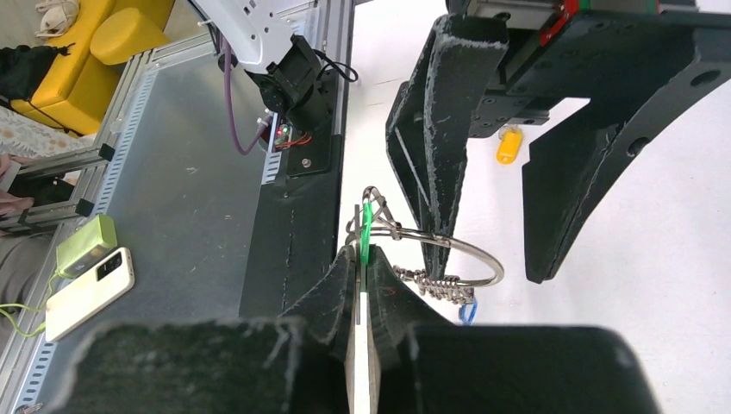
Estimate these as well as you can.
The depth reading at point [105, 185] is 28.1 in.
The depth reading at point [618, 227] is 14.9 in.
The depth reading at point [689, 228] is 14.0 in.
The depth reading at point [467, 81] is 5.0 in.
